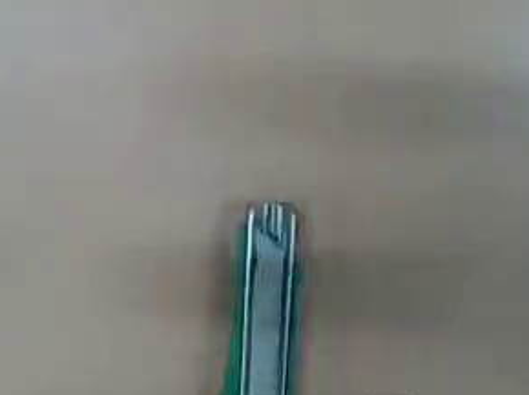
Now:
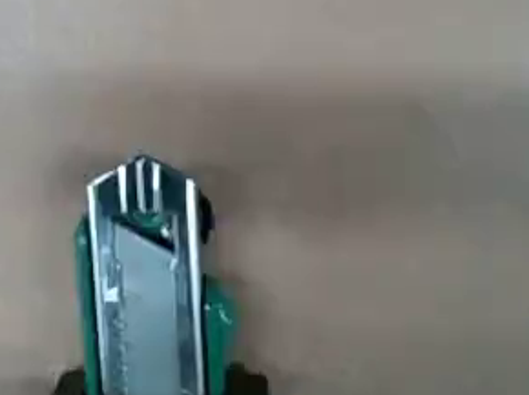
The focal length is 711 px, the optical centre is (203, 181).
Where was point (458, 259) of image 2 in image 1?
[353, 228]
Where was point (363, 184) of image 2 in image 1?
[305, 196]
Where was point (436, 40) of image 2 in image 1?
[334, 127]
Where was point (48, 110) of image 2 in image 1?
[154, 170]
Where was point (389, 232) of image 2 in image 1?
[319, 217]
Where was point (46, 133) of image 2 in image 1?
[154, 181]
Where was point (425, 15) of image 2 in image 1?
[328, 115]
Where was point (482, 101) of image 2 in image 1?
[358, 153]
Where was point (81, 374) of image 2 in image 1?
on the gripper
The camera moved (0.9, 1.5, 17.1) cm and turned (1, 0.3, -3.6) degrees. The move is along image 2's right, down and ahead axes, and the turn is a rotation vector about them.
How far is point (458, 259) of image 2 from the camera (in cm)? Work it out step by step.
Same point in image 1: (353, 228)
Lens distortion: small
With the camera's turn undone = (353, 228) rotated by (-1, -0.3, 3.6) degrees = (346, 250)
Parallax in x = 346 − 458 = -112 px
Pixels from centre = 346 − 203 = 143 px
Depth = (focal length × move right − pixels from centre × move ahead) ÷ parallax = (711 × 0.9 − 143 × 17.1) ÷ (-112) = (639.9 − 2445.3) ÷ (-112) = -1805.4 ÷ (-112) = 16.1 cm
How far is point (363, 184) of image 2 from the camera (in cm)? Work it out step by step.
Same point in image 1: (305, 196)
Lens distortion: small
With the camera's turn undone = (305, 196) rotated by (-1, -0.3, 3.6) degrees = (300, 215)
Parallax in x = 300 − 363 = -63 px
Pixels from centre = 300 − 203 = 97 px
Depth = (focal length × move right − pixels from centre × move ahead) ÷ parallax = (711 × 0.9 − 97 × 17.1) ÷ (-63) = (639.9 − 1658.7) ÷ (-63) = -1018.8 ÷ (-63) = 16.2 cm
